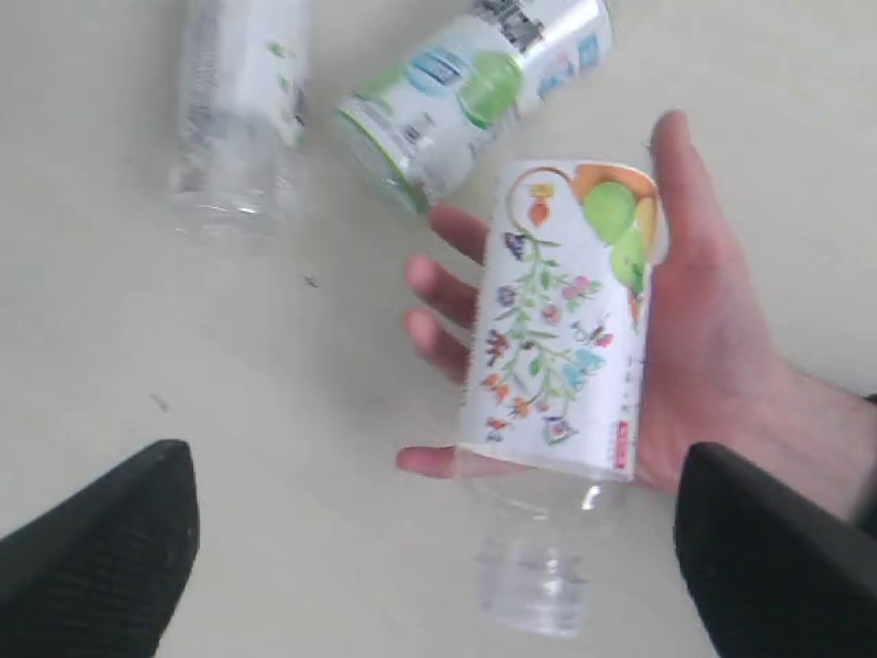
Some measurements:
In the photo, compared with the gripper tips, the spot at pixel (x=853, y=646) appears lower.
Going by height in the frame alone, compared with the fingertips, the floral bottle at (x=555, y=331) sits higher.
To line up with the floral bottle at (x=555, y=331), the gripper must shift right.
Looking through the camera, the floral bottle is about 8.1 inches away.
